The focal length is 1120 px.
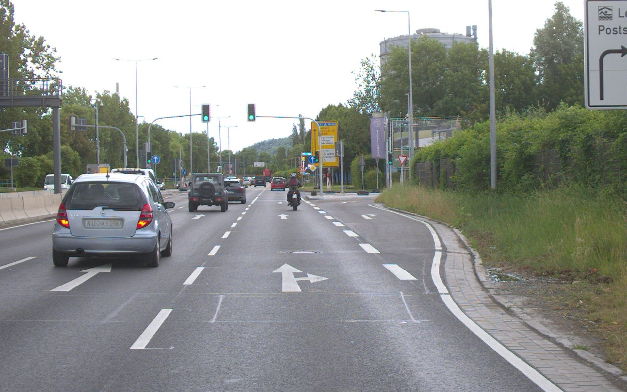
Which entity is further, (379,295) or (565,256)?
(565,256)

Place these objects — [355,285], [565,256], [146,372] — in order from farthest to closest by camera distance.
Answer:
[565,256]
[355,285]
[146,372]

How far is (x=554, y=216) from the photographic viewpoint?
85.3 ft

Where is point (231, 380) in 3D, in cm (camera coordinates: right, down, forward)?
(-60, 140, 834)

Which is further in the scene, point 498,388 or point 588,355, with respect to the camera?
point 588,355

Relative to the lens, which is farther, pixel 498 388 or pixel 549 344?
pixel 549 344

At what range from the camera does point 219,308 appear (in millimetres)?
13086

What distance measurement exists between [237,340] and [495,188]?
29.2 metres

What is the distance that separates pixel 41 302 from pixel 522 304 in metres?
5.83

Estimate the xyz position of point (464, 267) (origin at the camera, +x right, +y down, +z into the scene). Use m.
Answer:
(2.66, 1.30, 19.40)

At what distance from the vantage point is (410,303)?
13982mm

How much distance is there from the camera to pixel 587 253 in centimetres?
1788

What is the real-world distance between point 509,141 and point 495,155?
4.60ft

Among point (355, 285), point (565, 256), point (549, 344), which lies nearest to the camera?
point (549, 344)

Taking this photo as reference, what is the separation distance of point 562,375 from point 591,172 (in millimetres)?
20560

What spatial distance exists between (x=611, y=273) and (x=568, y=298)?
2.71 m

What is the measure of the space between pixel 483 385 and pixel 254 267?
11015mm

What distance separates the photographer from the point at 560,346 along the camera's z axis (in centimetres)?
1031

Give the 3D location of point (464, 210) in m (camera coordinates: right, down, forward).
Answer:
(5.11, 0.60, 37.43)

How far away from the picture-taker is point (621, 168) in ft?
84.7

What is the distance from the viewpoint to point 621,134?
2780cm

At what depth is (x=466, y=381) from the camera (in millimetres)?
8490

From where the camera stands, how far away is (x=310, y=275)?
17406 mm
